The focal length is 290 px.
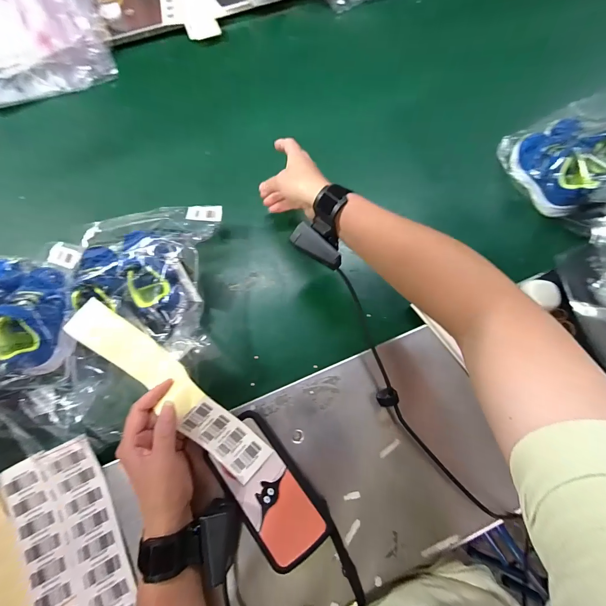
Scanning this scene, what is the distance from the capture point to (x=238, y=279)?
0.47m

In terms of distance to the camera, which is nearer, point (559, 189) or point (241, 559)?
point (241, 559)

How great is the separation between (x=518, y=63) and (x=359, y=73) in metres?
0.33

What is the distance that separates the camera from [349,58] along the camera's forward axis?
701 mm

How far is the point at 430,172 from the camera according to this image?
2.468 ft

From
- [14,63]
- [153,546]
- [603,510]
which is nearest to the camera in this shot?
[603,510]

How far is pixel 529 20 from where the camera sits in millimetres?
576

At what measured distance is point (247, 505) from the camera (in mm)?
340

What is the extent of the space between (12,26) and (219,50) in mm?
362

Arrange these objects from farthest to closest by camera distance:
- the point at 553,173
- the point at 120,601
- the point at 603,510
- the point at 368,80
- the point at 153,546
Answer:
1. the point at 368,80
2. the point at 553,173
3. the point at 120,601
4. the point at 153,546
5. the point at 603,510

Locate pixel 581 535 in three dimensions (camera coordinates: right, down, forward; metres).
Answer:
(0.139, 0.116, 0.147)

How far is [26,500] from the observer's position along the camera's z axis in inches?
13.54

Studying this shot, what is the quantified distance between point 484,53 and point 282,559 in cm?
96.6

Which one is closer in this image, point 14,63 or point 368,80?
point 14,63

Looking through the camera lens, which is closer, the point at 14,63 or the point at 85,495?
the point at 85,495

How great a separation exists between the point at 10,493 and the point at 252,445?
28.6 centimetres

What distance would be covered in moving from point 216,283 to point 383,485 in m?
0.39

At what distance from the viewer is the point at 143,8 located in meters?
0.64

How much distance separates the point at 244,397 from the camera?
15.95 inches

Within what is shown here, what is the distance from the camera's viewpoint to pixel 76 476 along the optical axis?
0.36 metres

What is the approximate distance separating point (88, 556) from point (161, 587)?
0.376 feet

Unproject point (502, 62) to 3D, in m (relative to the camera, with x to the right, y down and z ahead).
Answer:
(0.418, -0.504, 0.613)

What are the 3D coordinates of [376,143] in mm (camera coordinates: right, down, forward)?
(197, -427, 782)
